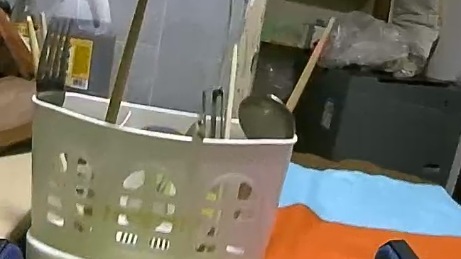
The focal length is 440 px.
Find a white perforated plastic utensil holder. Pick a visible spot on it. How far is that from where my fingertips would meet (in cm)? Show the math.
Where the fingertips would meet: at (193, 234), depth ≈ 13.1 cm
White perforated plastic utensil holder: at (134, 206), depth ≈ 27.9 cm
Forward = object depth − fingertip depth = 27.9 − 13.1 = 14.8 cm
Right of the fingertips ≈ -3.8 cm
Down from the fingertips ≈ 2.1 cm
Total distance = √(forward² + right² + down²) = √(14.8² + (-3.8)² + 2.1²) = 15.4 cm
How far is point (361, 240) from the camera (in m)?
0.423
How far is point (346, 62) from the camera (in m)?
1.390
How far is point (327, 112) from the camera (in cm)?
136.5
